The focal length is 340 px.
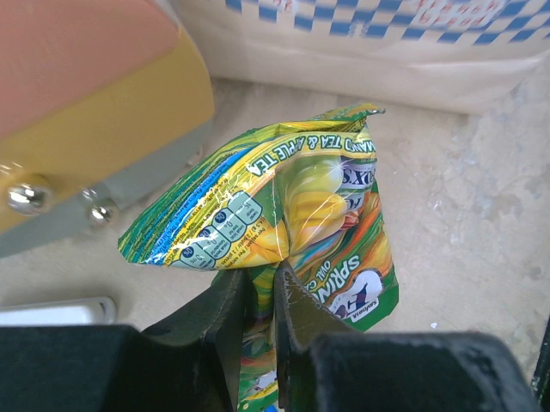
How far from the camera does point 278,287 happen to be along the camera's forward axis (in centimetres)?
10.6

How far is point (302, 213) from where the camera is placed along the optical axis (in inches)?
5.86

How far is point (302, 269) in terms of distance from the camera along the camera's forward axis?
0.162 m

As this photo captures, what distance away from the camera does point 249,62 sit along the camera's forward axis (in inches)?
10.80

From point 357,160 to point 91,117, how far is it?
0.128 meters

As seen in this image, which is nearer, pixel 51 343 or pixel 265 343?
pixel 51 343

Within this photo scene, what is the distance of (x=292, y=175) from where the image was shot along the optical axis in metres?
0.141

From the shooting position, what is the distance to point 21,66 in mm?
117

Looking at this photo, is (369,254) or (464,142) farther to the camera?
(464,142)

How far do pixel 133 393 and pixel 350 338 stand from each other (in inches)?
0.96

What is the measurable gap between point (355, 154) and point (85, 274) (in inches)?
10.77

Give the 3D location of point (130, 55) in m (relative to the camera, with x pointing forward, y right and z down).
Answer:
(0.140, -0.063, -0.065)

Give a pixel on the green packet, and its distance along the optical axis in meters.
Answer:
[288,202], 0.138 meters

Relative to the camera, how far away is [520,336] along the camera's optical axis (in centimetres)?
30.2

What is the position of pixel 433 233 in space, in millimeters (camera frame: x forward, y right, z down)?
(313, 145, 24)

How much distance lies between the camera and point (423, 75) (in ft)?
0.843

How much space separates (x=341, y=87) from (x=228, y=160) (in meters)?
0.202
